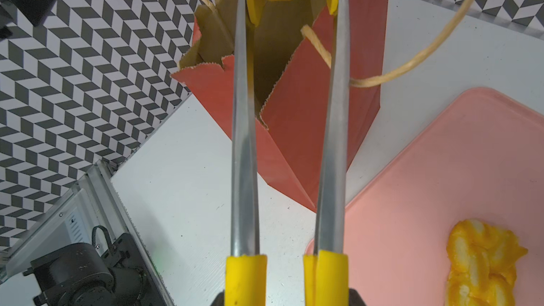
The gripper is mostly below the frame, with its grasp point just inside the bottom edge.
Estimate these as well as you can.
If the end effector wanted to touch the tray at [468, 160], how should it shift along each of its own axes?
0.28 m right, 0.07 m down, 0.25 m forward
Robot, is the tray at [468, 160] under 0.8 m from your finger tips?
yes
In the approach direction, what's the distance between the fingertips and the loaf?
0.13 m
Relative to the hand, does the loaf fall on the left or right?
right
